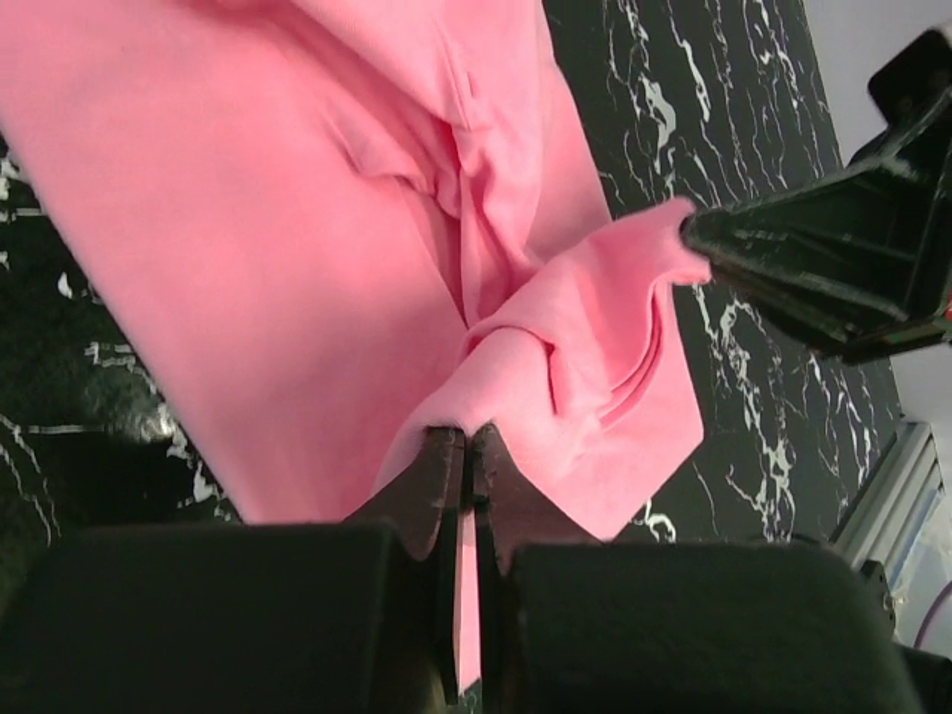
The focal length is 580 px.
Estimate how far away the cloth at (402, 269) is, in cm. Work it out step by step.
Real span: about 20.3 cm
Edge pixels: (84, 269), (707, 269)
Span in pixels = 707 - 84 = 623 px
Distance from the camera = focal length * real span / span in pixels = 580 * 20.3 / 623 = 18.9 cm
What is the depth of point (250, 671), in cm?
3.1
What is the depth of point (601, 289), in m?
0.22
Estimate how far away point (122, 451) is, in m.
0.17
